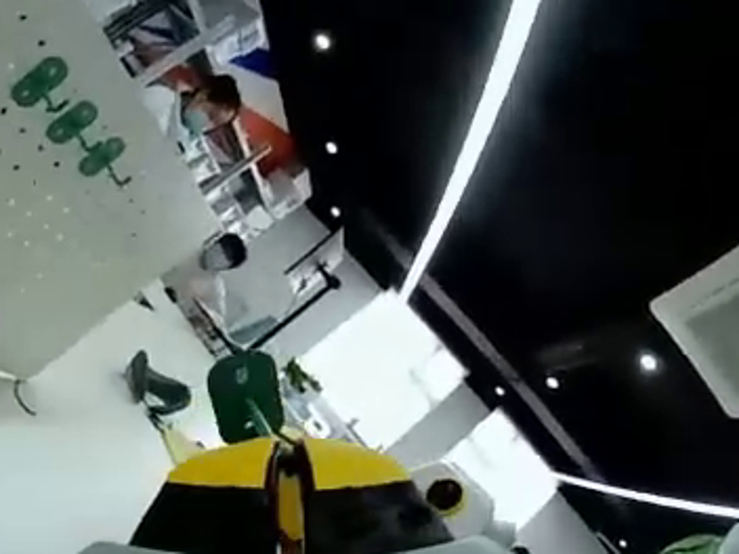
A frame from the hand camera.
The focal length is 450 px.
I'd like to know which is nearer the camera: the spot at pixel [511, 139] or the spot at pixel [320, 259]. -> the spot at pixel [320, 259]
In this picture, how far from the camera is the spot at pixel [112, 372]? -> approximately 32.0 in
Is the spot at pixel [108, 164] at less than 20 in from the camera? Answer yes or no. -> yes
closest to cam between the spot at pixel [143, 59] and the spot at pixel [171, 152]? -> the spot at pixel [171, 152]
Range to the spot at pixel [61, 196]? -> approximately 12.3 in
What's the straight distance from the spot at pixel [112, 372] over to the spot at pixel [320, 259]? -> approximately 59.6 in
how far the spot at pixel [143, 59] from the spot at pixel [511, 139] -> approximately 102.1 in
If you measured straight from the spot at pixel [171, 152] to the spot at pixel [108, 164] with a ruler, what would you get? -> approximately 2.6 in
